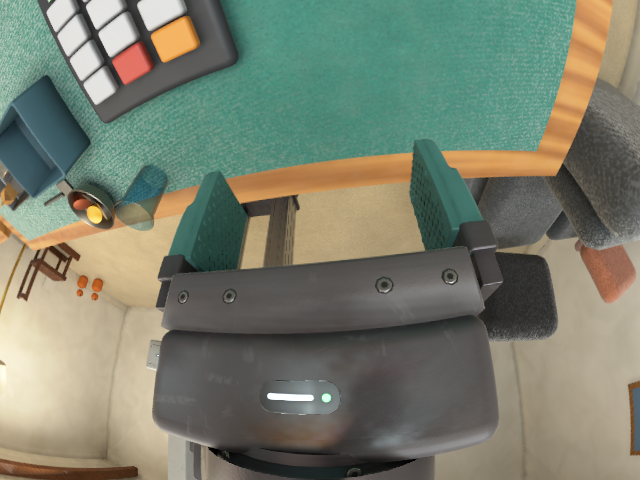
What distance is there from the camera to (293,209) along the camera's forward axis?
116.7cm

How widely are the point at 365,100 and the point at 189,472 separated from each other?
1.054m

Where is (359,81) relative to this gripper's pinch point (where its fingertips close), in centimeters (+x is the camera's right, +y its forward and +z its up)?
(4.4, 11.4, 14.4)

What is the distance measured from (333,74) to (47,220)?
793mm

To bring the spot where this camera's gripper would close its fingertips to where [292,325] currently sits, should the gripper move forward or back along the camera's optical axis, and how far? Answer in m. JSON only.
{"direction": "back", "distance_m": 0.066}

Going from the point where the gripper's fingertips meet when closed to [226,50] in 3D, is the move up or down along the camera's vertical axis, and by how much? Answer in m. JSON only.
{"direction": "up", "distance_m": 0.156}

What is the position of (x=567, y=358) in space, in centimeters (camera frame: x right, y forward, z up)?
(218.1, 130.7, -104.4)

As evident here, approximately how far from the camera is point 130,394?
266.9cm

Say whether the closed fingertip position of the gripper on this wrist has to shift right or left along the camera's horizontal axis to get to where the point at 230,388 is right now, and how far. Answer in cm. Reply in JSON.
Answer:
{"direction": "left", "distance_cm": 2.2}

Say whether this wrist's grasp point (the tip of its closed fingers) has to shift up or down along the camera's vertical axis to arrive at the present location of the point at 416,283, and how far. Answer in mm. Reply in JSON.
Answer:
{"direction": "down", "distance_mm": 42}

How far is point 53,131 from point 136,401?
4283 millimetres

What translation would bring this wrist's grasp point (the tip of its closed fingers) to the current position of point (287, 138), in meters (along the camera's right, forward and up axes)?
(-0.041, 0.179, 0.099)

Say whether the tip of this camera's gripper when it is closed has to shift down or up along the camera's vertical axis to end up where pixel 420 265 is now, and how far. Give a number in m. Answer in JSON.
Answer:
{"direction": "down", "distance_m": 0.037}

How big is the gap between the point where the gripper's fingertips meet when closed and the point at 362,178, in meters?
0.257

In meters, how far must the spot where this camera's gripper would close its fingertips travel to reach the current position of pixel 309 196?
1.414

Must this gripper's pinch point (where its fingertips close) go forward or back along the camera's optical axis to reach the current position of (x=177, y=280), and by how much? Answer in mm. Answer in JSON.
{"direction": "back", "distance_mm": 52}

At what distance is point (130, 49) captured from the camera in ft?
0.508

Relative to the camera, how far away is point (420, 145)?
0.102m

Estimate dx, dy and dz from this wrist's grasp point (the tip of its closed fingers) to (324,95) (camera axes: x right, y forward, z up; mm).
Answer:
(5, 129, 133)

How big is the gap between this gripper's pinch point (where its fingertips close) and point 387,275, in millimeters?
77
